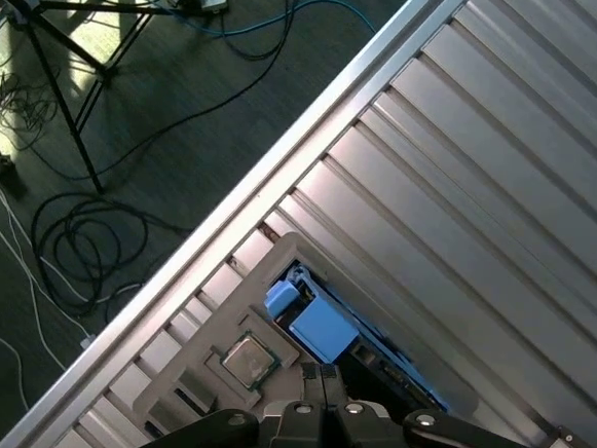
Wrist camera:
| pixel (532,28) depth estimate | 347 mm |
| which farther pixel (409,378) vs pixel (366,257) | pixel (366,257) |
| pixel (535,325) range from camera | 345 mm |
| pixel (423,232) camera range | 347 mm |
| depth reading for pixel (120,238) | 1177 mm |
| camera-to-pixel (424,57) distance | 348 mm |
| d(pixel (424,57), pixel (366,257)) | 179 mm |
